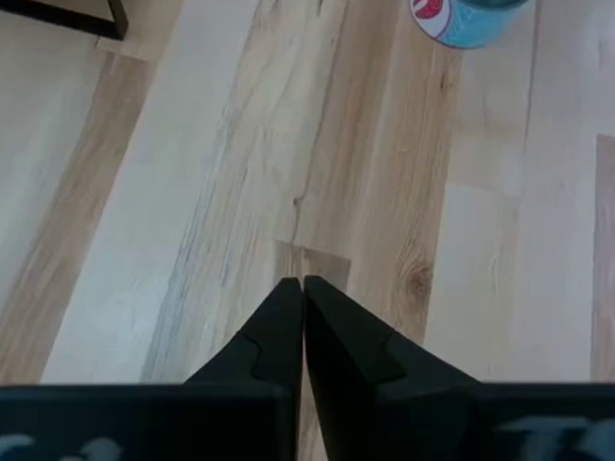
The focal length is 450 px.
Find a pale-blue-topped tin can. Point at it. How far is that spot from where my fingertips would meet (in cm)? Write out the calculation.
Where the fingertips would meet: pixel (301, 296), depth ≈ 11.0 cm
Pale-blue-topped tin can: pixel (467, 0), depth ≈ 24.9 cm
Ahead = object depth − fingertip depth = 24.9 − 11.0 = 13.9 cm
Right of the fingertips ≈ 10.7 cm
Down from the fingertips ≈ -14.3 cm
Distance = √(ahead² + right² + down²) = √(13.9² + 10.7² + (-14.3)²) = 22.6 cm
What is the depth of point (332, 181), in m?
0.244
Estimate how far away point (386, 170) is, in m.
0.248
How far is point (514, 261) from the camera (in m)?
0.238
